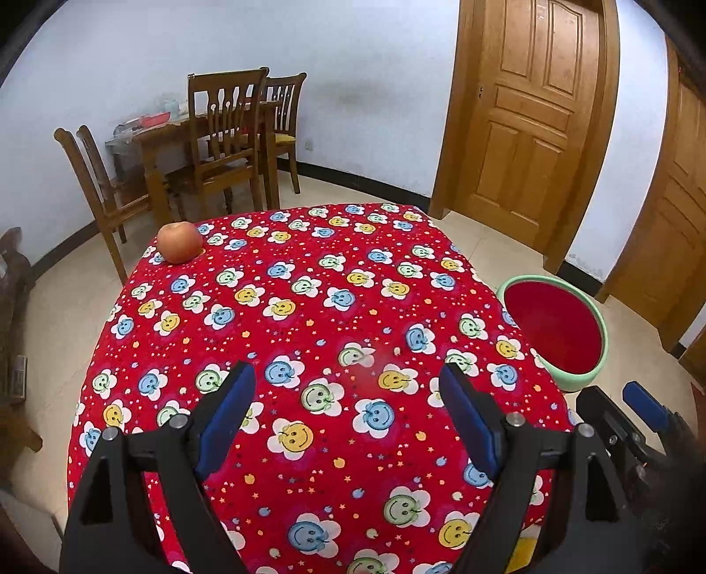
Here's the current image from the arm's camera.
Camera-to-red flowered tablecloth at column 309, row 286 range?
~34.0 cm
Which is closest to the camera between the spot at pixel column 339, row 159 and the spot at pixel column 553, row 200?
the spot at pixel column 553, row 200
Is the apple at column 178, row 241 nearer to the camera than the spot at pixel column 321, row 456, or the other way round?
the spot at pixel column 321, row 456
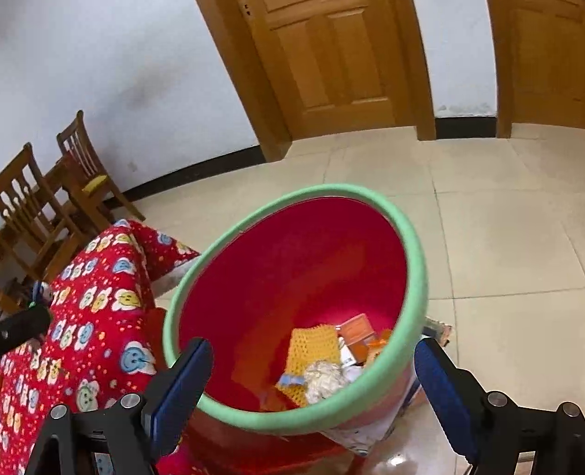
Camera-to-red bin at column 414, row 243 range?
~20.2 cm
Which is closest to the camera between the spot at pixel column 289, row 196 and the spot at pixel column 494, row 61?
the spot at pixel column 289, row 196
Is the spot at pixel column 505, row 303 nearer to the camera than the spot at pixel column 498, row 171, or the other way round?
the spot at pixel column 505, row 303
